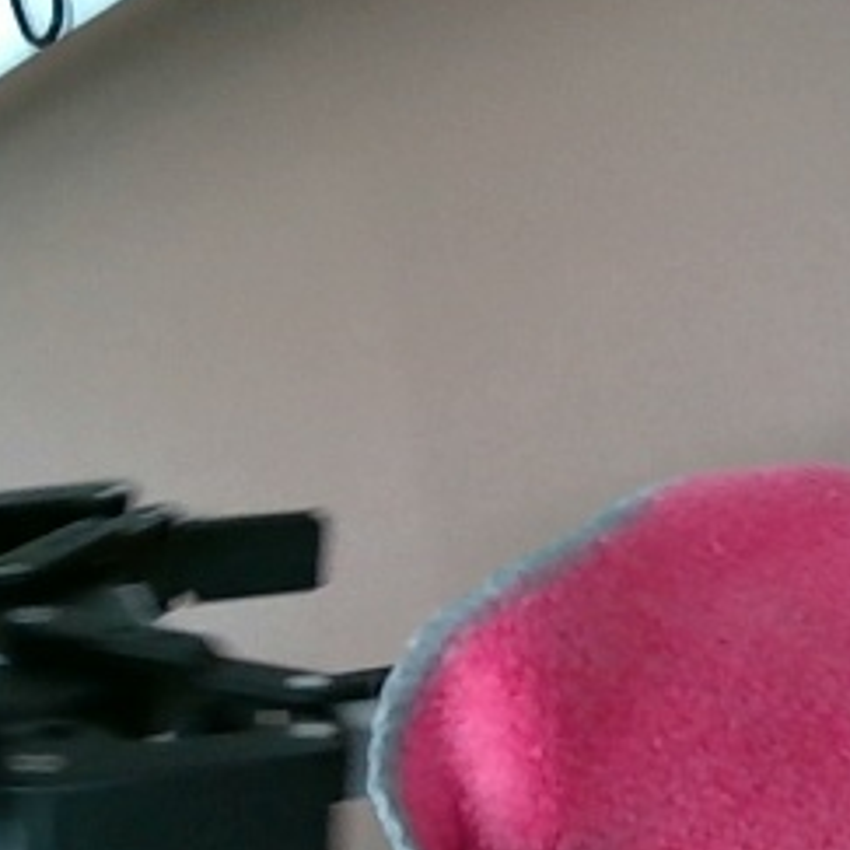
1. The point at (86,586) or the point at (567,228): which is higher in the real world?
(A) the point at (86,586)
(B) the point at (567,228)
(A)
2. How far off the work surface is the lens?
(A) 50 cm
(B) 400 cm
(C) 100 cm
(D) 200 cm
(A)
